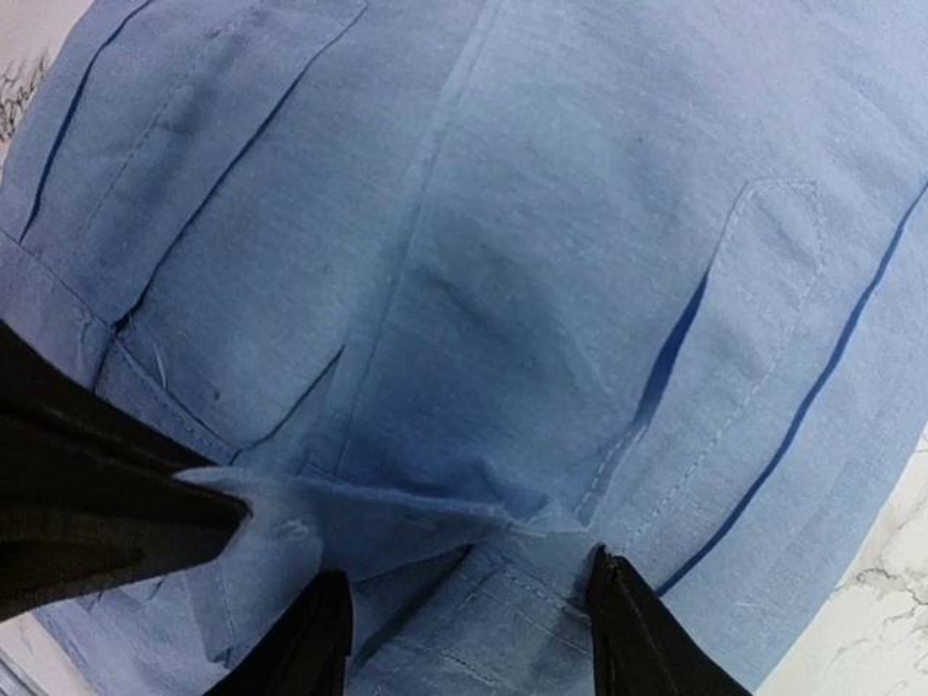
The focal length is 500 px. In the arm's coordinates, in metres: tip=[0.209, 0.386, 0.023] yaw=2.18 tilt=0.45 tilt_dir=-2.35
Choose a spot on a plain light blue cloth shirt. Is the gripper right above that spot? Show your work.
Plain light blue cloth shirt: at (498, 286)
Where the gripper would land: (459, 589)
Gap right in the picture ≈ 0.008 m
Gap up in the picture ≈ 0.063 m
Picture right, in the arm's axes = (cos(yaw), sin(yaw)) = (cos(2.18), sin(2.18)) = (-0.572, 0.820)
Picture up, in the arm's axes = (-sin(yaw), cos(yaw)) = (-0.820, -0.572)
Move = gap right * picture right + gap up * picture up = 0.008 * (-0.572, 0.820) + 0.063 * (-0.820, -0.572) = (-0.056, -0.029) m
Target = tip + move = (0.209, 0.386) + (-0.056, -0.029) = (0.153, 0.357) m
Distance to move = sqrt((-0.056)^2 + (-0.029)^2) = 0.063 m
Lined up (within 0.02 m)? 0.063 >= 0.02, so no
